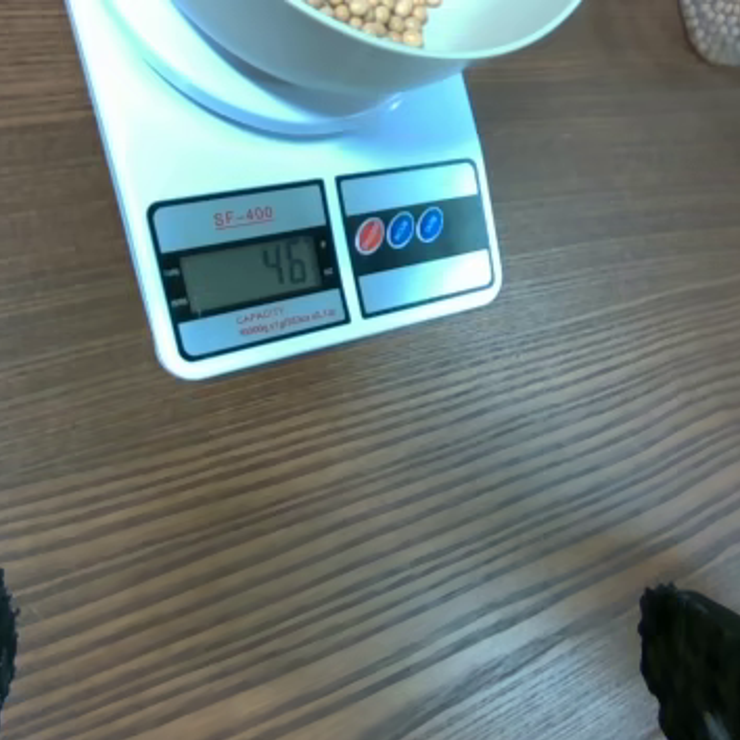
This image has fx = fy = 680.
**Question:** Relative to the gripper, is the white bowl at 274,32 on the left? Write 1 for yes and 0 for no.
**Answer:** 1

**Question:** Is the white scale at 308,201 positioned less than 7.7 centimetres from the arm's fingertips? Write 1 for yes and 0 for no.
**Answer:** 0

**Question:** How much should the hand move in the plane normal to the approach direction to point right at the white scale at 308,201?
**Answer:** Move 0.014 metres to the left and 0.020 metres up.

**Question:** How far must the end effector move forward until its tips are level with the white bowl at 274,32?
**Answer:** The white bowl at 274,32 is 0.136 metres ahead.

